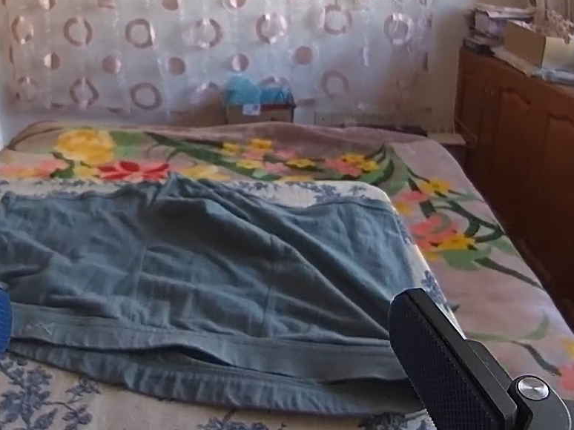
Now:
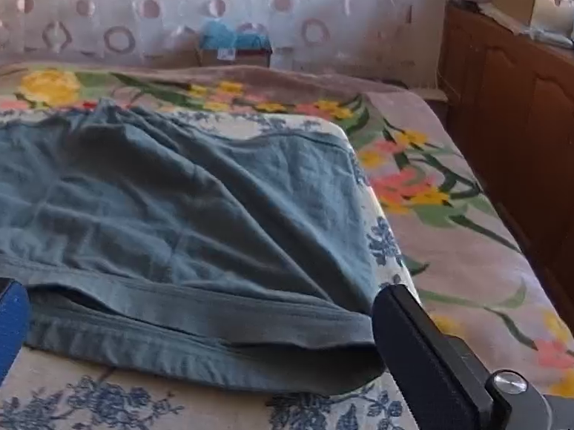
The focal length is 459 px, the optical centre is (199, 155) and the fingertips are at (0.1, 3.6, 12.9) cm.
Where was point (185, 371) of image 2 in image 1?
[296, 406]
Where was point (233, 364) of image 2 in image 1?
[331, 397]
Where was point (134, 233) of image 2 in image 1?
[229, 296]
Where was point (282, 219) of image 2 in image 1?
[350, 279]
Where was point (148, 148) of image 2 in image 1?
[229, 221]
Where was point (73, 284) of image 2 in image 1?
[189, 343]
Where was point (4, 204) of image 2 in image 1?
[103, 274]
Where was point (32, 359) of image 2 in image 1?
[162, 407]
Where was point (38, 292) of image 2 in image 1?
[157, 351]
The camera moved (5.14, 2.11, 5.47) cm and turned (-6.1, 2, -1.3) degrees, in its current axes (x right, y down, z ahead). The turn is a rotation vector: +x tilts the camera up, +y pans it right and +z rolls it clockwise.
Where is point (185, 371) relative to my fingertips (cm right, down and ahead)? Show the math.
In image 1: (296, 406)
Lens distortion: too large to triangulate
Depth ≈ 19.7 cm
Right of the camera ≈ -0.6 cm
Down from the camera ≈ 10.1 cm
From the fingertips = (right, down, depth) - fingertips = (-0.6, 10.1, 19.7) - (0.1, 3.6, 12.9) = (-0.7, 6.5, 6.8) cm
Between the fingers? no
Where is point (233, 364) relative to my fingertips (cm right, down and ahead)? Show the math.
In image 1: (331, 397)
Lens distortion: too large to triangulate
Depth ≈ 20.3 cm
Right of the camera ≈ 1.6 cm
Down from the camera ≈ 10.0 cm
From the fingertips = (right, down, depth) - fingertips = (1.6, 10.0, 20.3) - (0.1, 3.6, 12.9) = (1.5, 6.4, 7.4) cm
Between the fingers? no
